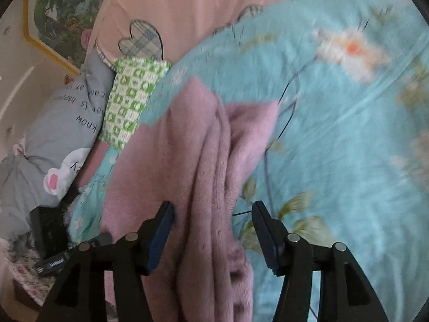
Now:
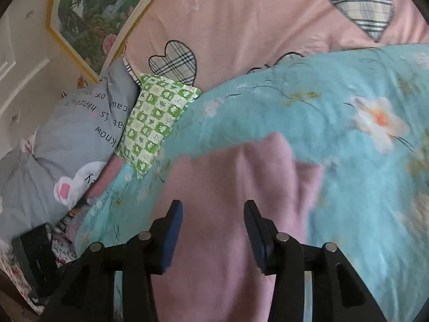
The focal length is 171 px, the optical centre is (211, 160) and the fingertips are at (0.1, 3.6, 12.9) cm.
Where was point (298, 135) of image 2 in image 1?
[253, 80]
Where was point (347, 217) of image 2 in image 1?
[315, 164]
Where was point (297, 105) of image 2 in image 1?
[252, 50]
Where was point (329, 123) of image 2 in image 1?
[288, 60]
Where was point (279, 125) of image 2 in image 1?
[234, 75]
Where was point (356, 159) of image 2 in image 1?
[322, 92]
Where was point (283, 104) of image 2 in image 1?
[239, 53]
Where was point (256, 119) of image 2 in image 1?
[213, 75]
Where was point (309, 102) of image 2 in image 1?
[264, 44]
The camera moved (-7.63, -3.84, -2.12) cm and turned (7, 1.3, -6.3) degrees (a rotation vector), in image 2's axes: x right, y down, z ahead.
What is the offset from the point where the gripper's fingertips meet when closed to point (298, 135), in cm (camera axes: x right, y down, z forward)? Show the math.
Same point in image 1: (253, 80)
Lens distortion: too large to triangulate
Depth by eye ~ 24.4 cm
Right of the camera ~ 13.9 cm
Down from the camera ~ -4.0 cm
From the fingertips = (right, down, depth) - fingertips = (13.9, -4.0, 24.4) - (0.1, 3.6, 12.9) = (13.8, -7.6, 11.5) cm
Would closing now pinch that exact spot? no
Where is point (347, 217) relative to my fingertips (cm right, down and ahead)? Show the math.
Same point in image 1: (315, 164)
Lens distortion: too large to triangulate
Depth by eye ~ 14.2 cm
Right of the camera ~ 15.7 cm
Down from the camera ~ 6.5 cm
From the fingertips = (right, down, depth) - fingertips = (15.7, 6.5, 14.2) - (0.1, 3.6, 12.9) = (15.6, 2.9, 1.3) cm
Would closing now pinch that exact spot? no
